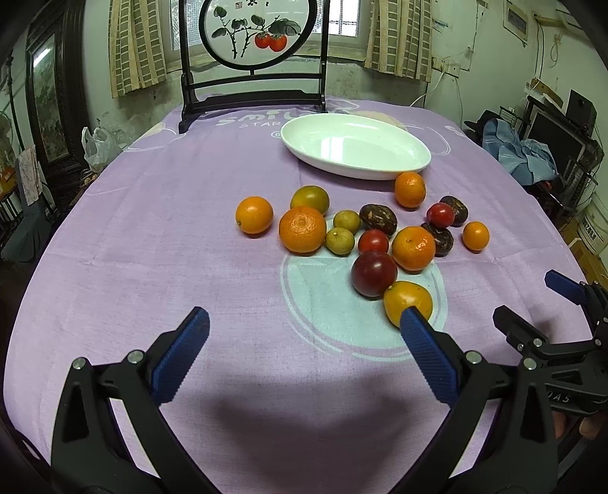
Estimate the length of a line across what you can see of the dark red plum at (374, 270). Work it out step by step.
Real size ≈ 3.9 cm
Edge pixels: (357, 292), (388, 254)
Size in pixels = sqrt((388 - 357)^2 + (292 - 254)^2) = 49 px
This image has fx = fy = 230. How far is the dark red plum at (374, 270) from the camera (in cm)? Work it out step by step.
Distance from the camera = focal length * real size / size in pixels = 230 * 3.9 / 49 = 18.3 cm
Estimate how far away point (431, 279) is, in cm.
20.3
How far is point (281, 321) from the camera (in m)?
0.174
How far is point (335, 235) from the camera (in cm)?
21.3
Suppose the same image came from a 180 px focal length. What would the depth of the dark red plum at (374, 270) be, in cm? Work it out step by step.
Distance from the camera = focal length * real size / size in pixels = 180 * 3.9 / 49 = 14.3 cm
